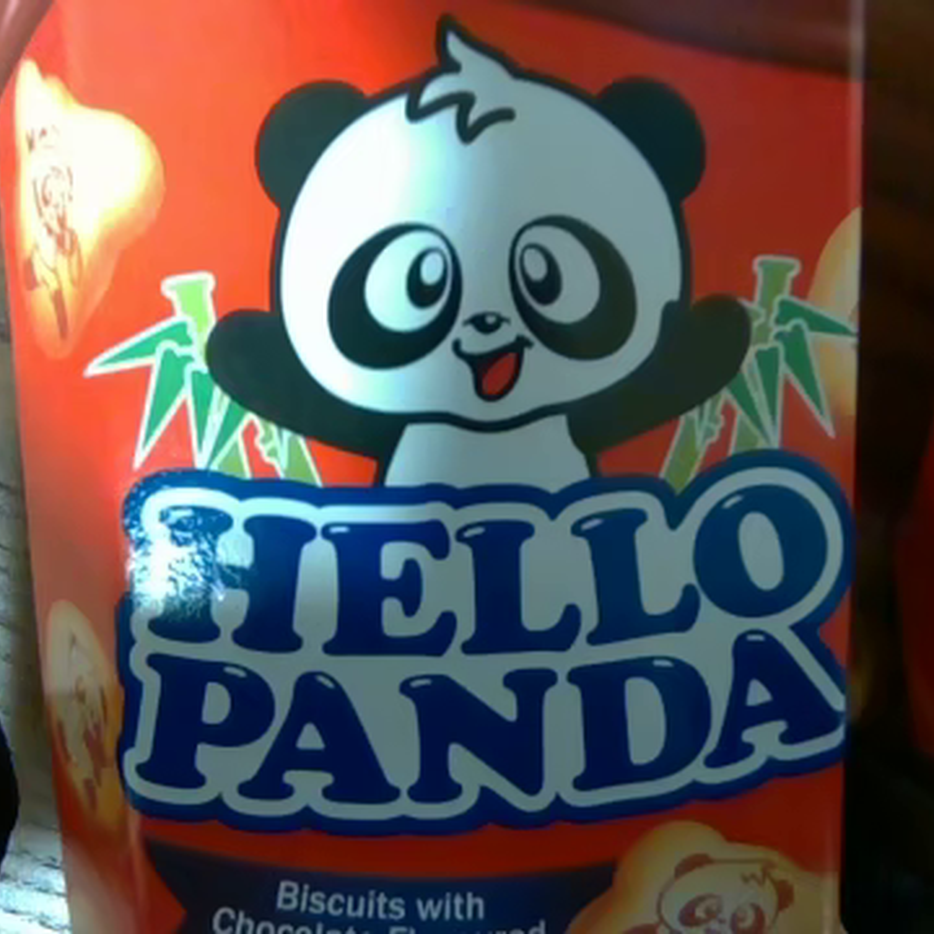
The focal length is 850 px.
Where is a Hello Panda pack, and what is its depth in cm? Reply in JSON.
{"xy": [437, 242], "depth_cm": 6.1}
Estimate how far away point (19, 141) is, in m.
0.07
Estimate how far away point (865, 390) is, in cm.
10.7
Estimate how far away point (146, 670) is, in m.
0.07
